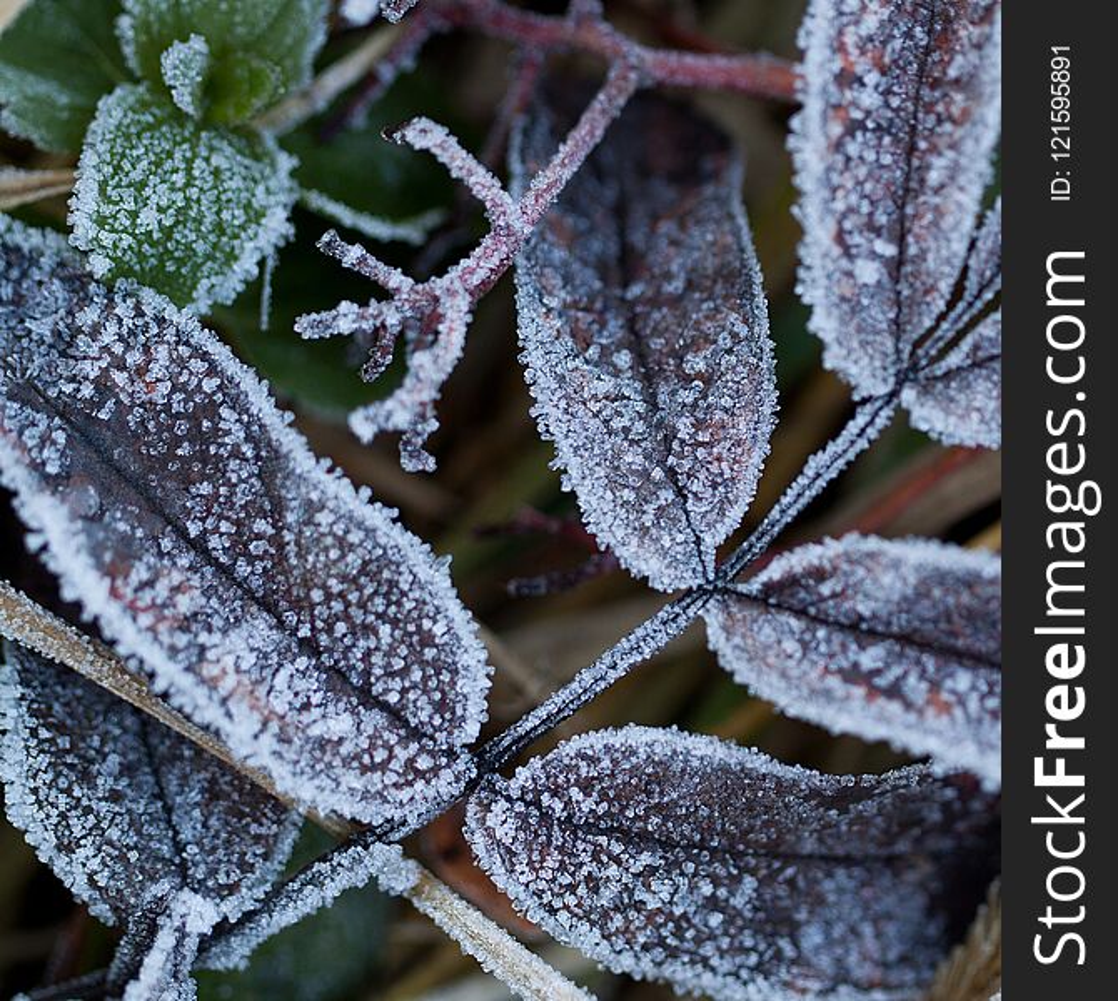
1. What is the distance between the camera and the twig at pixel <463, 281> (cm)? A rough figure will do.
14
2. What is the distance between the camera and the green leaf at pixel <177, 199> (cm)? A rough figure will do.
15
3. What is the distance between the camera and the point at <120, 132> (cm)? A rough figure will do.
15
